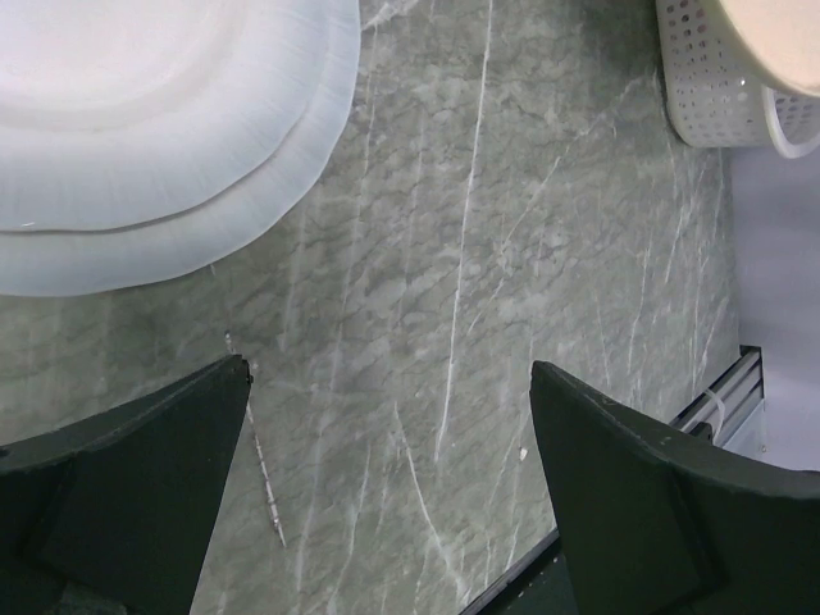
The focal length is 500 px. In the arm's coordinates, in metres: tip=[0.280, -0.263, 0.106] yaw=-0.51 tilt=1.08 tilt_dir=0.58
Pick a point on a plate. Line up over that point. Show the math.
Plate: pixel (44, 263)
Going straight down, the gripper lands at: (258, 352)
Gap right in the picture ≈ -0.080 m
Gap up in the picture ≈ 0.030 m
Picture right, in the arm's axes = (cos(yaw), sin(yaw)) = (cos(-0.51), sin(-0.51)) = (0.873, -0.488)
Picture up, in the arm's axes = (-sin(yaw), cos(yaw)) = (0.488, 0.873)
Move = gap right × picture right + gap up × picture up = -0.080 × (0.873, -0.488) + 0.030 × (0.488, 0.873) = (-0.055, 0.065) m
Goal = tip + move = (0.280, -0.263) + (-0.055, 0.065) = (0.225, -0.198) m
Distance to move = √((-0.055)² + 0.065²) = 0.085 m
Lined up already (within 0.02 m)? 0.085 ≥ 0.02, so no
